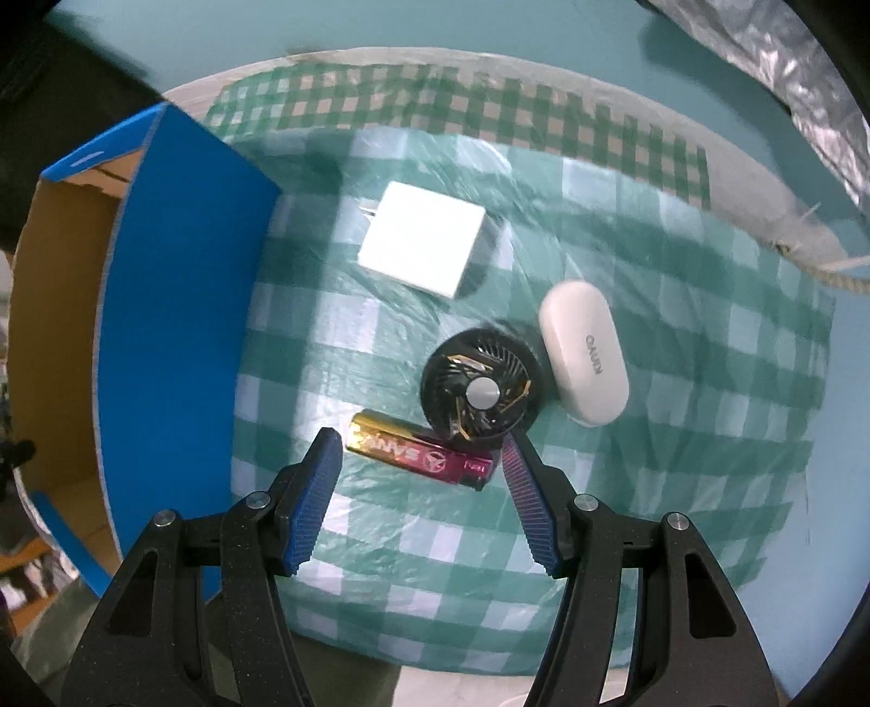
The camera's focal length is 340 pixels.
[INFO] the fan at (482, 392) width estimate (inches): 2.2
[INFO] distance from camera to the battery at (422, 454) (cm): 17.1
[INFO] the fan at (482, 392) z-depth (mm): 150
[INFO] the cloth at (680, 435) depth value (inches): 6.3
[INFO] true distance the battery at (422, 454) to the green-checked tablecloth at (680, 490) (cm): 17.8
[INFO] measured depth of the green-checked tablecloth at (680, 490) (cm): 16.1
